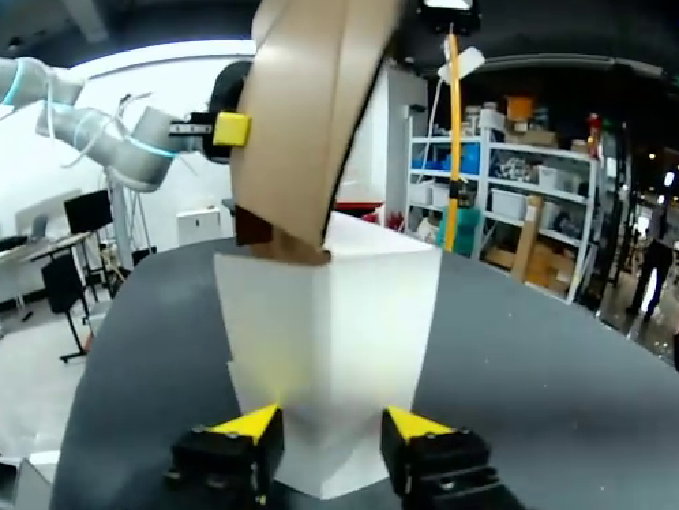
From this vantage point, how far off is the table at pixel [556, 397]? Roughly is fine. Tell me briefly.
About 7 inches from the camera.

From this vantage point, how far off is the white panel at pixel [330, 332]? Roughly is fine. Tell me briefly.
About 3 inches from the camera.

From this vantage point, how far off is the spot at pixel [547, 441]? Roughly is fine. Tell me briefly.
About 5 inches from the camera.

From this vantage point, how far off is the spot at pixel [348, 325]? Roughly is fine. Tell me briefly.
About 4 inches from the camera.

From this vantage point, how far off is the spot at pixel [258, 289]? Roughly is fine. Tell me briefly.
About 4 inches from the camera.

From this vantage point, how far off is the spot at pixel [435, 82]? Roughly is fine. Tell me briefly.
About 132 inches from the camera.

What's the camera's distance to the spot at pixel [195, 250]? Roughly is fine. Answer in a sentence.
The spot at pixel [195, 250] sits about 25 inches away.

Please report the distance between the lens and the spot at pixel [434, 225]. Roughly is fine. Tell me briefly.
129 inches from the camera.

